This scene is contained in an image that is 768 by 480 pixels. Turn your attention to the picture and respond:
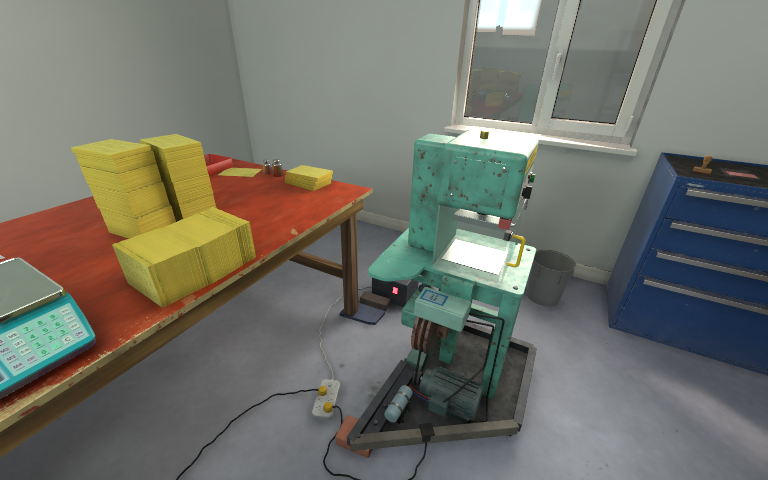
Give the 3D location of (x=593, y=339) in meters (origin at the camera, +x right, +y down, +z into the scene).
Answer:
(1.121, 0.532, 1.862)

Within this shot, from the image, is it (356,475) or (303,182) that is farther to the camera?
(303,182)

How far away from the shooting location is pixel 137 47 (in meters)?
2.289

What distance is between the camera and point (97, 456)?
4.222ft

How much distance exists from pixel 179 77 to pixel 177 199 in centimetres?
191.4

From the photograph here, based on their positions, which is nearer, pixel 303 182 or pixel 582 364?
pixel 303 182

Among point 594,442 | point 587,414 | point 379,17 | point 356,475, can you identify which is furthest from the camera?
point 379,17

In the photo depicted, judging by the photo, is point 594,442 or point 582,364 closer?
point 594,442

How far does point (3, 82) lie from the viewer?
1.801 metres

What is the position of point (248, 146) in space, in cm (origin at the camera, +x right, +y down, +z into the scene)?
(-127.8, -88.2, 328.4)

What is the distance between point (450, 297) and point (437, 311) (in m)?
0.083

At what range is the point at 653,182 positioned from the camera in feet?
6.090

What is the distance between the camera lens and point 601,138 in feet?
6.714

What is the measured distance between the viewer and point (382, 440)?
4.132ft

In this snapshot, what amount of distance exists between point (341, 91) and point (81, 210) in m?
1.826

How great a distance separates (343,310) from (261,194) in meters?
0.815

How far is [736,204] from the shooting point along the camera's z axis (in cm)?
146.1

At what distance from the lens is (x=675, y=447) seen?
1.364m

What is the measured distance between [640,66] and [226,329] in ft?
8.480

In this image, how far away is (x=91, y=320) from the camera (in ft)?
2.732

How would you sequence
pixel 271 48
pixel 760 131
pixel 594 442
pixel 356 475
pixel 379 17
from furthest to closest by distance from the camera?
pixel 271 48, pixel 379 17, pixel 760 131, pixel 594 442, pixel 356 475

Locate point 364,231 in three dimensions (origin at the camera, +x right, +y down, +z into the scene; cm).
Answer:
(-16.1, -7.0, 287.7)

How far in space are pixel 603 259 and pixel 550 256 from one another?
15.60 inches
